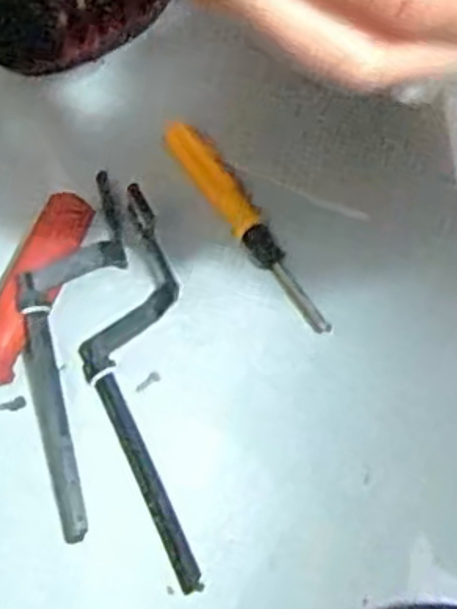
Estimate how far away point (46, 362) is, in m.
0.41
